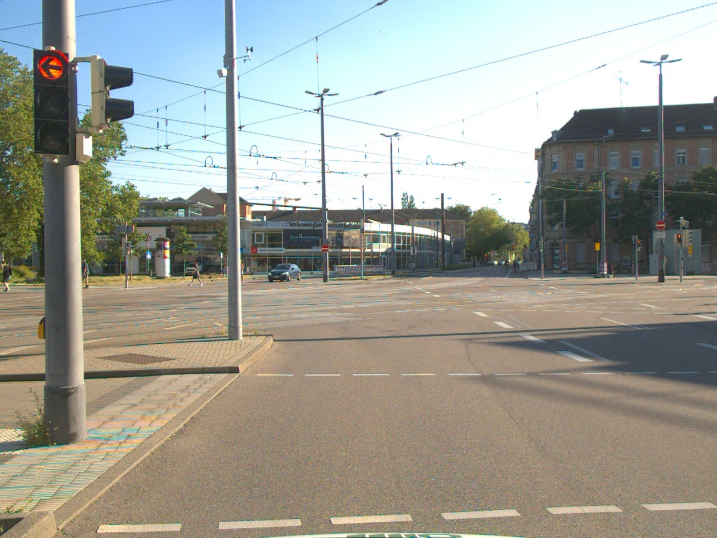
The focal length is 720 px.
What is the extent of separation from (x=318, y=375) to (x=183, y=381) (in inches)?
75.1

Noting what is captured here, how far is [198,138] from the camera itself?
2384 cm

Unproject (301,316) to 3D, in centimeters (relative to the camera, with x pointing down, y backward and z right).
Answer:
(130, -2089, -165)

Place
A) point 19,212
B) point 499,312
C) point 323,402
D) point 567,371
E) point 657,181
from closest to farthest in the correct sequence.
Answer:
point 323,402
point 567,371
point 499,312
point 19,212
point 657,181

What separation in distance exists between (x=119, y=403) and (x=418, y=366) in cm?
481

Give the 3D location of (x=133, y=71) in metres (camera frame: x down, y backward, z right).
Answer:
(-1.62, -6.23, -1.94)

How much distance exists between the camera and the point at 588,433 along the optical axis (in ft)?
22.4

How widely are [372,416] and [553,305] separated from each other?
63.1 feet

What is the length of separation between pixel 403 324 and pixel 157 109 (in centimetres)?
1307

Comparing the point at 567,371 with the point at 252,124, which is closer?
the point at 567,371

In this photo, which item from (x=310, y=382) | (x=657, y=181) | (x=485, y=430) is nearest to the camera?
(x=485, y=430)

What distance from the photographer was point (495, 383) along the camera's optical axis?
9798 mm

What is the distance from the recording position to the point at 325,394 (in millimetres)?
8719

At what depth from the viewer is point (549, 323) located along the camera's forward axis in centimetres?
1909

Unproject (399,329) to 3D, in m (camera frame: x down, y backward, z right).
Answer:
(1.37, -17.27, 0.98)

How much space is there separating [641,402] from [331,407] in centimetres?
368

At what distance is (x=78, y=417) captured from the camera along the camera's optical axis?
6.19 m

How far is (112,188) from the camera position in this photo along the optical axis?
7653 cm

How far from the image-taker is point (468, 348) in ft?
45.3

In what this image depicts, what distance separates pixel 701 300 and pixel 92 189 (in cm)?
5835

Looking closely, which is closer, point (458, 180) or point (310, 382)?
point (310, 382)

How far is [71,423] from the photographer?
616 cm

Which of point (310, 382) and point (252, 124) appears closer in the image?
point (310, 382)
